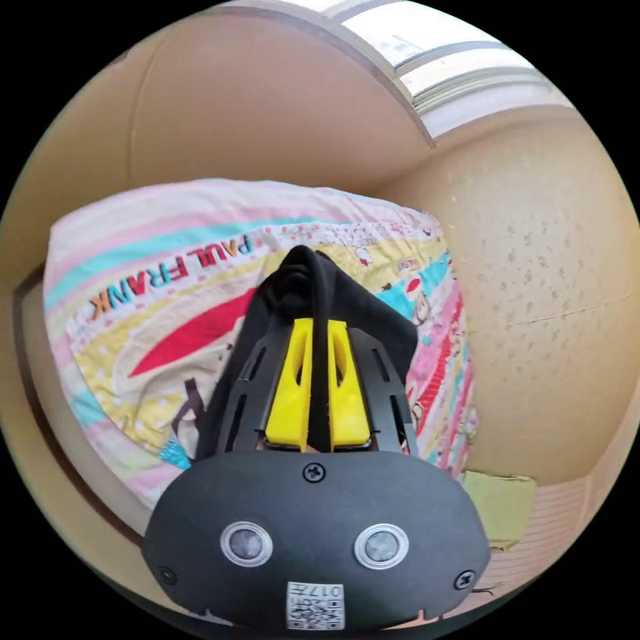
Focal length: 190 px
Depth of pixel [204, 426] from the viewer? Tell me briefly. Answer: Looks like 16.7 centimeters.
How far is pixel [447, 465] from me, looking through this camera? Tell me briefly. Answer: Close to 82.2 centimeters.
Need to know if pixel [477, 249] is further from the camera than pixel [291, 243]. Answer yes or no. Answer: yes
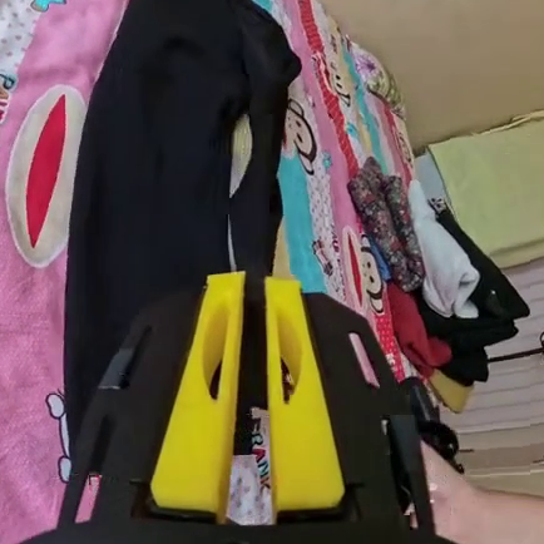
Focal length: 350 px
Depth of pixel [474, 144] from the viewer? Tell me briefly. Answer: Looks like 242.6 centimeters.
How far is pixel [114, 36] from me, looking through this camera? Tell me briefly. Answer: Close to 41.7 centimeters.
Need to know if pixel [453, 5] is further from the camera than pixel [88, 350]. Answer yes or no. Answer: yes
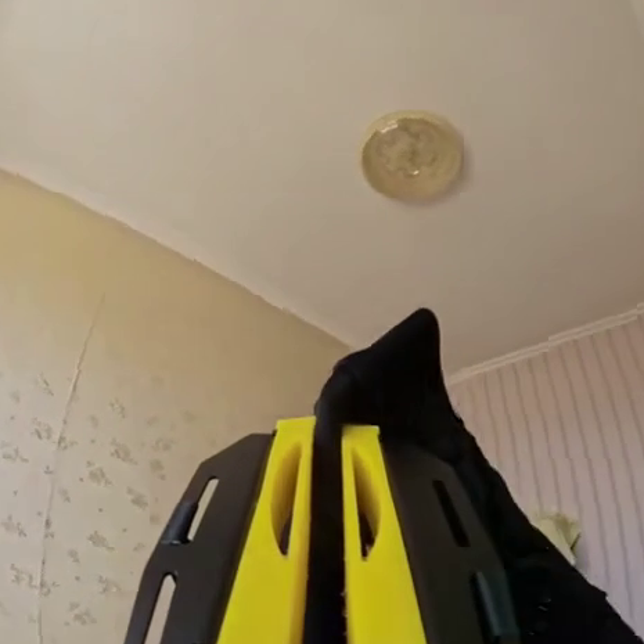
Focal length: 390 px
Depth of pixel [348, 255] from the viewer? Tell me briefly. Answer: Looks like 224.9 centimeters.
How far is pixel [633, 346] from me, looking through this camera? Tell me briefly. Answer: Close to 210.9 centimeters.
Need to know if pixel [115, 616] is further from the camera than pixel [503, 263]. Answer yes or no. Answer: no
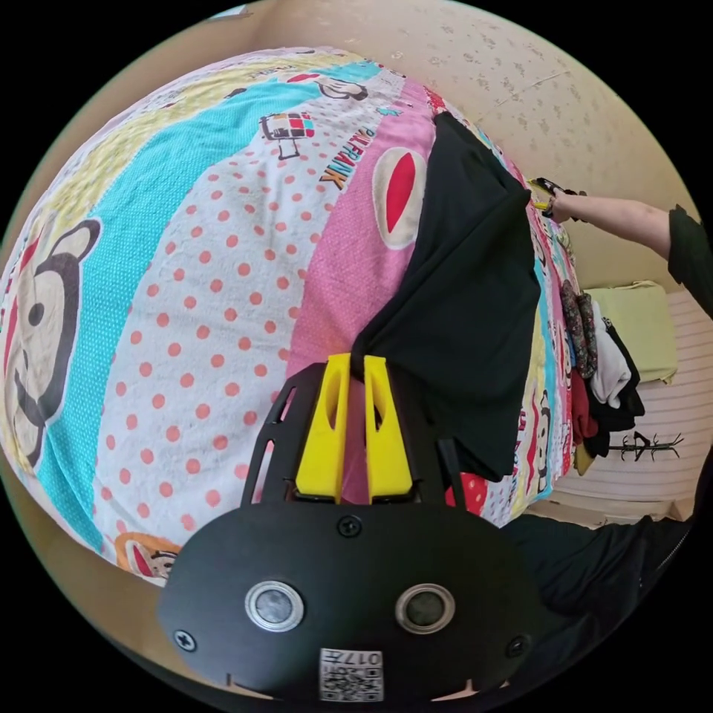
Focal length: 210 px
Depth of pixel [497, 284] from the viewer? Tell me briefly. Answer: Looks like 23.0 centimeters.
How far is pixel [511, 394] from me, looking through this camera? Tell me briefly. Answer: Close to 21.9 centimeters.
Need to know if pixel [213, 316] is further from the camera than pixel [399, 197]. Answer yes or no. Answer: no
